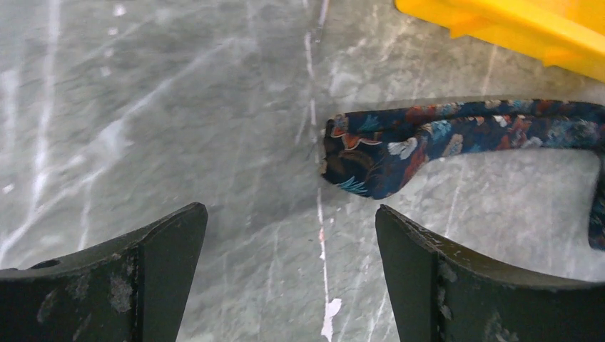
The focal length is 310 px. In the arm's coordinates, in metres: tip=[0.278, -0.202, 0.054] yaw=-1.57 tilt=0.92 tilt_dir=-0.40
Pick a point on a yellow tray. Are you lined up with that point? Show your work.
Yellow tray: pixel (551, 30)
Spot straight below the gripper: (259, 197)
Gap right in the picture ~ 0.170 m
Gap up in the picture ~ 0.108 m
Picture right, in the arm's axes = (cos(yaw), sin(yaw)) = (cos(-1.57), sin(-1.57)) = (0.001, -1.000)
Picture up, in the arm's axes = (-sin(yaw), cos(yaw)) = (1.000, 0.001)
Move = gap right * picture right + gap up * picture up = 0.170 * (0.001, -1.000) + 0.108 * (1.000, 0.001) = (0.108, -0.170) m
Goal = tip + move = (0.278, -0.202) + (0.108, -0.170) = (0.386, -0.372) m
Length of the move = sqrt(0.108**2 + (-0.170)**2) = 0.201 m
Lined up (within 0.02 m)? 0.201 >= 0.02, so no
